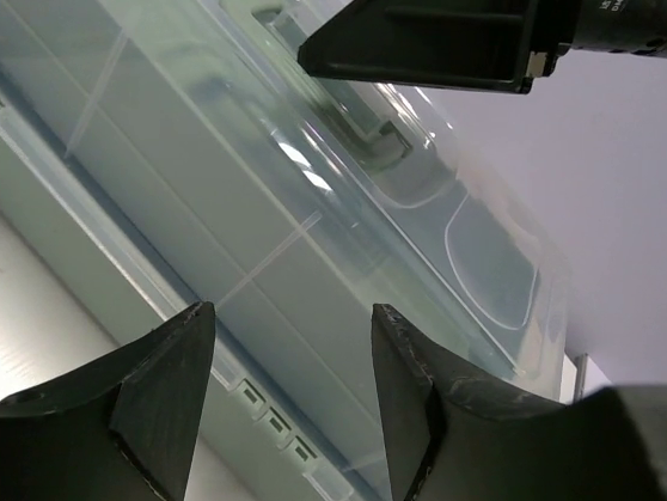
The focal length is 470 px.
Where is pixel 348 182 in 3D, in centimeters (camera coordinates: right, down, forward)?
(0.6, -2.9, 20.5)

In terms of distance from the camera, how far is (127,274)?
0.229 meters

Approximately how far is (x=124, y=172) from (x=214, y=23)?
82mm

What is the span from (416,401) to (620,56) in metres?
0.719

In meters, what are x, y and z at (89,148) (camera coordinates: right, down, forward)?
(-0.122, -0.051, 0.227)

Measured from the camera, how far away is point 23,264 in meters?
0.300

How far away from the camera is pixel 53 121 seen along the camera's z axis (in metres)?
0.230

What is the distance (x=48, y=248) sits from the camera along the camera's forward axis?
28.7cm

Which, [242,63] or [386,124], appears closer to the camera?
[242,63]

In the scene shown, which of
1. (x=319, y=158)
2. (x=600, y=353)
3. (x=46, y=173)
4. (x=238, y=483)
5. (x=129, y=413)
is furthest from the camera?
(x=600, y=353)

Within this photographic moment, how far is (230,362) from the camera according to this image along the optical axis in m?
0.238

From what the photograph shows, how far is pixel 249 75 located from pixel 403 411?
16.2cm

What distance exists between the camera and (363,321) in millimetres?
206

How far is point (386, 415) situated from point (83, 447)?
0.240 ft

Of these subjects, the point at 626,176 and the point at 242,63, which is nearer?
the point at 242,63

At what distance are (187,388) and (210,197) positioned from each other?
115 millimetres

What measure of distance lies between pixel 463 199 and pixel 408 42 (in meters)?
0.112

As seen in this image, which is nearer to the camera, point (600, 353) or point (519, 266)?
point (519, 266)

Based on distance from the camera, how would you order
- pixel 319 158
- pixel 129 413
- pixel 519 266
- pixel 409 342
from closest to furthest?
1. pixel 129 413
2. pixel 409 342
3. pixel 319 158
4. pixel 519 266

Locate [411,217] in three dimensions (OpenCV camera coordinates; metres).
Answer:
(0.036, -0.015, 0.222)

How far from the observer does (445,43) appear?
181 millimetres

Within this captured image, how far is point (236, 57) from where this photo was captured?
8.02 inches

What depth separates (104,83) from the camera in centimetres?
20.9
